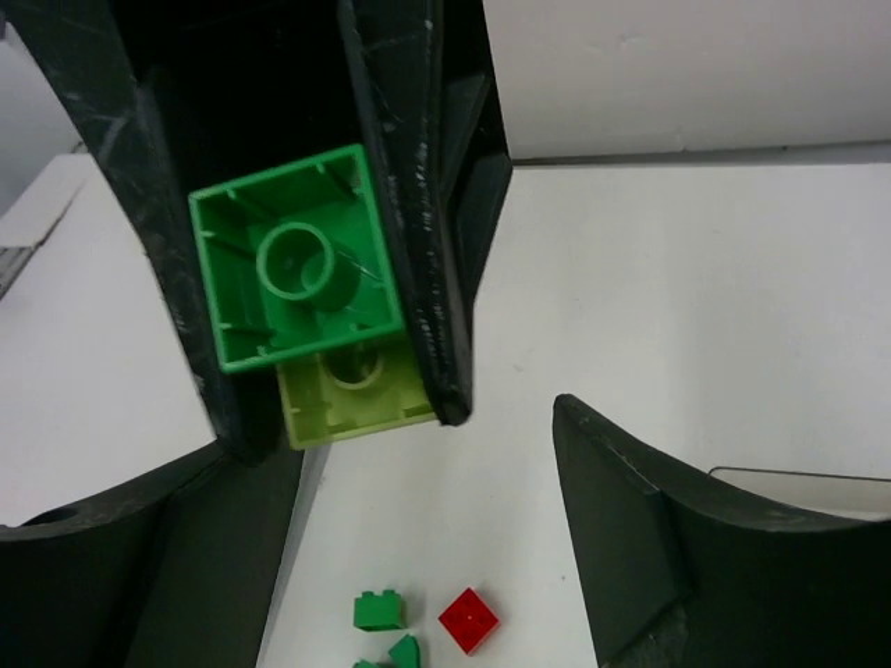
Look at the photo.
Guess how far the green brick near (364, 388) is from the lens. 0.109m.
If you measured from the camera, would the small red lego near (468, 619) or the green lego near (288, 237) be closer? The green lego.
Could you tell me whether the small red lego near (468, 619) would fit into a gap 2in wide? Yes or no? Yes.
